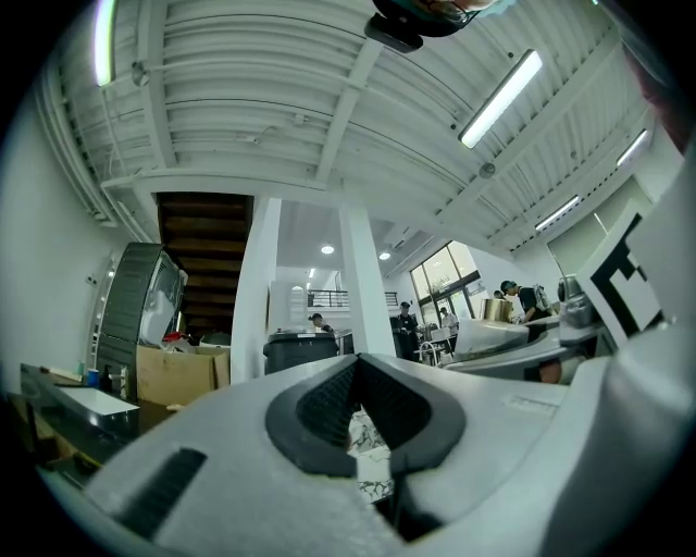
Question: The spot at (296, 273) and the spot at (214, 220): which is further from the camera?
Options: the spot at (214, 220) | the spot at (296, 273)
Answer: the spot at (296, 273)

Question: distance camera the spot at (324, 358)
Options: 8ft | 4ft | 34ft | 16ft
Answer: 4ft

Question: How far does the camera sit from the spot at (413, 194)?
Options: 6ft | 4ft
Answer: 6ft

